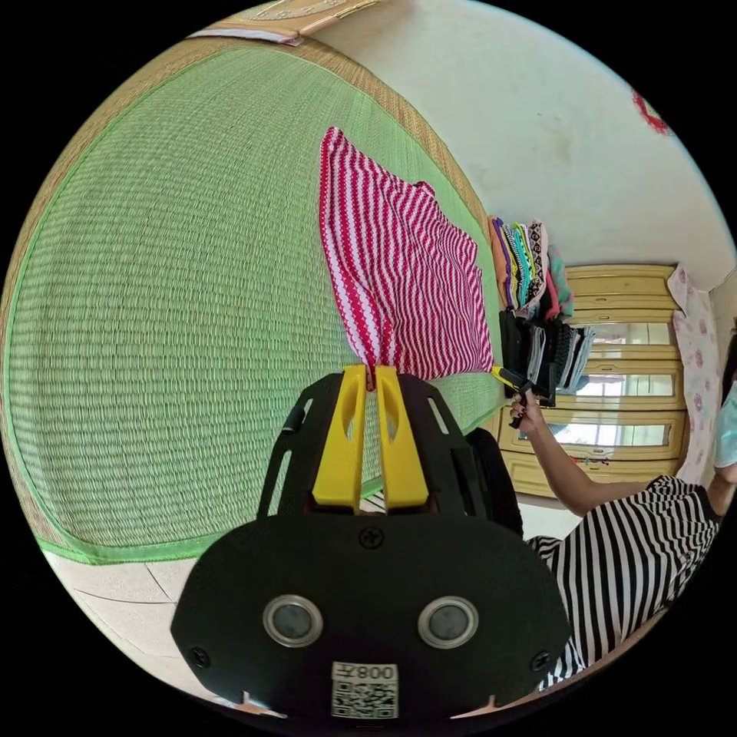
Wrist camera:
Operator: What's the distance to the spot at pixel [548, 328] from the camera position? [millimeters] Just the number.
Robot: 1205
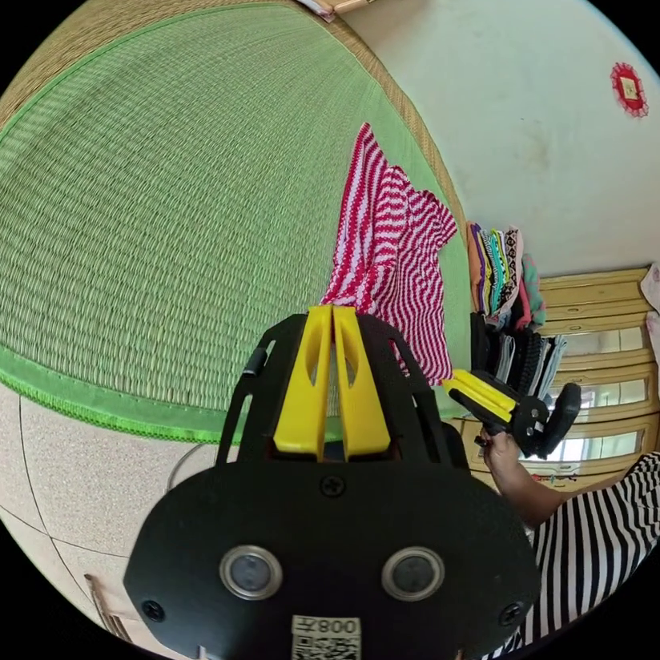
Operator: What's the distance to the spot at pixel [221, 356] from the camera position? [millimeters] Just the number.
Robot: 157
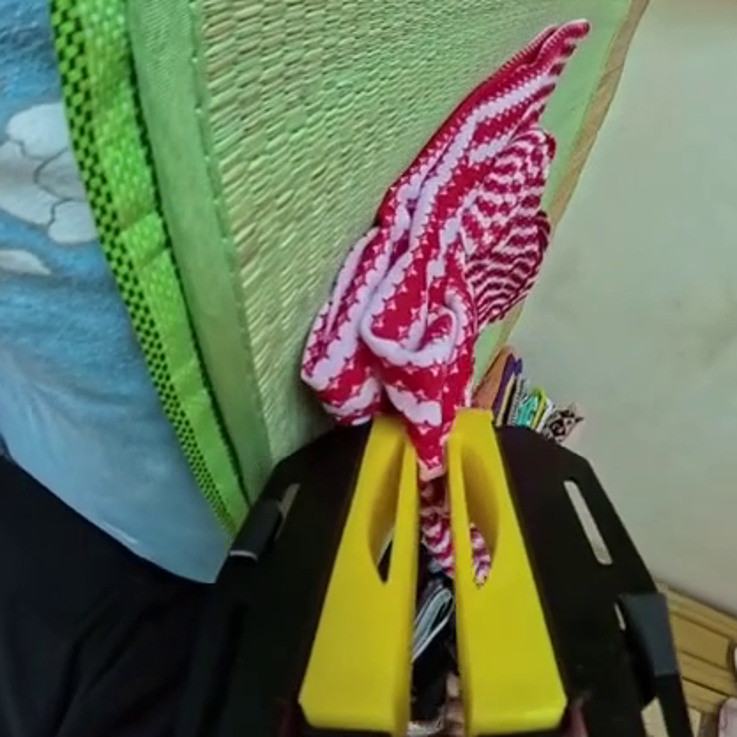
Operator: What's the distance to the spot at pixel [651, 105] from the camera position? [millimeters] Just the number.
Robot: 910
